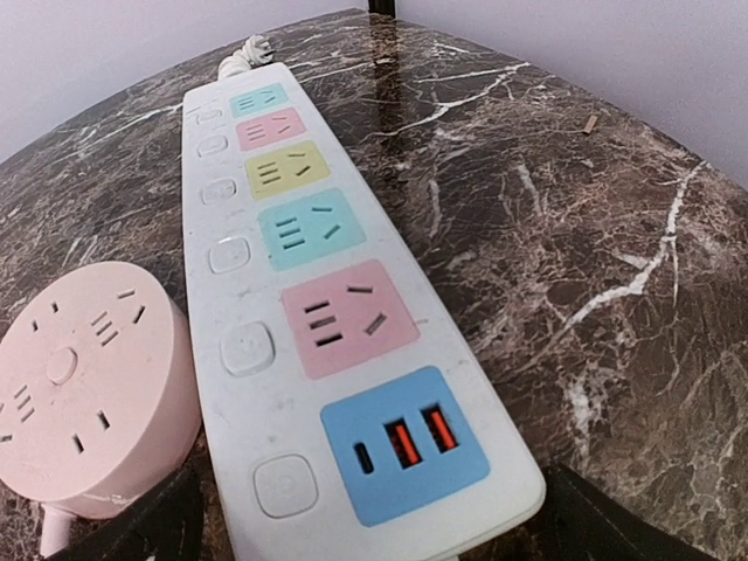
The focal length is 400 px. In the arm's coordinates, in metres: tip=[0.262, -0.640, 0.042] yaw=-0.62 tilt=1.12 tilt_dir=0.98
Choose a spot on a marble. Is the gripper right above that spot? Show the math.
Marble: pixel (582, 256)
Where the gripper would land: (373, 494)
Offset right in the picture ≈ 0.095 m
Offset up in the picture ≈ 0.095 m
Picture right, in the arm's axes = (cos(yaw), sin(yaw)) = (cos(-0.62), sin(-0.62)) = (0.814, -0.581)
Picture up, in the arm's axes = (-sin(yaw), cos(yaw)) = (0.581, 0.814)
Move = offset right × picture right + offset up × picture up = 0.095 × (0.814, -0.581) + 0.095 × (0.581, 0.814) = (0.133, 0.022) m
Target = tip + move = (0.262, -0.640) + (0.133, 0.022) = (0.395, -0.618) m
Distance to move = √(0.133² + 0.022²) = 0.135 m
Lined up (within 0.02 m)? 0.135 ≥ 0.02, so no
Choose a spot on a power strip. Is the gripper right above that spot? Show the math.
Power strip: pixel (365, 441)
Where the gripper would land: (373, 494)
Offset right in the picture ≈ -0.002 m
Offset up in the picture ≈ 0.012 m
Picture right, in the arm's axes = (cos(yaw), sin(yaw)) = (cos(-0.62), sin(-0.62)) = (0.814, -0.581)
Picture up, in the arm's axes = (-sin(yaw), cos(yaw)) = (0.581, 0.814)
Move = offset right × picture right + offset up × picture up = -0.002 × (0.814, -0.581) + 0.012 × (0.581, 0.814) = (0.005, 0.011) m
Target = tip + move = (0.262, -0.640) + (0.005, 0.011) = (0.267, -0.629) m
Distance to move = √(0.005² + 0.011²) = 0.012 m
Lined up (within 0.02 m)? 0.012 < 0.02, so yes
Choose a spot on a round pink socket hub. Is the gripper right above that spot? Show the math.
Round pink socket hub: pixel (99, 406)
Where the gripper would land: (373, 494)
Offset right in the picture ≈ -0.086 m
Offset up in the picture ≈ 0.019 m
Picture right, in the arm's axes = (cos(yaw), sin(yaw)) = (cos(-0.62), sin(-0.62)) = (0.814, -0.581)
Picture up, in the arm's axes = (-sin(yaw), cos(yaw)) = (0.581, 0.814)
Move = offset right × picture right + offset up × picture up = -0.086 × (0.814, -0.581) + 0.019 × (0.581, 0.814) = (-0.059, 0.065) m
Target = tip + move = (0.262, -0.640) + (-0.059, 0.065) = (0.203, -0.575) m
Distance to move = √((-0.059)² + 0.065²) = 0.088 m
Lined up (within 0.02 m)? 0.088 ≥ 0.02, so no
